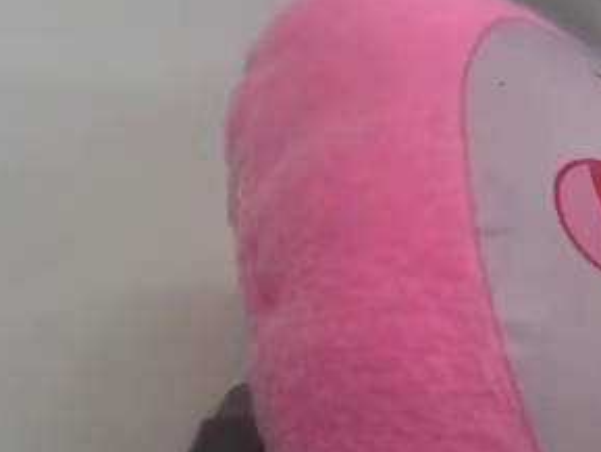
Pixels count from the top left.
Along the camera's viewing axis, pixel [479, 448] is 2.4 inches out.
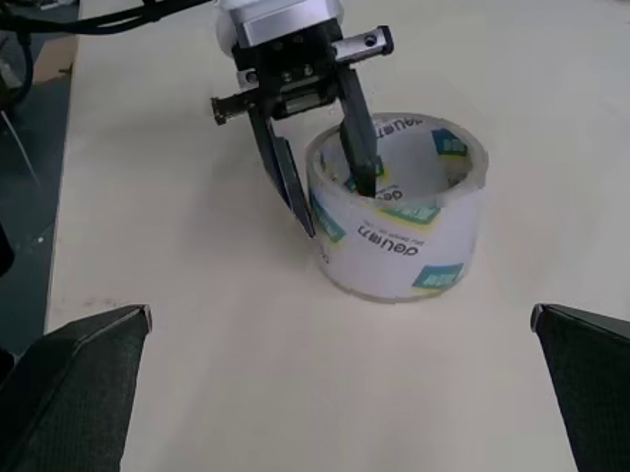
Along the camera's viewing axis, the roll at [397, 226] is 9.8 inches out.
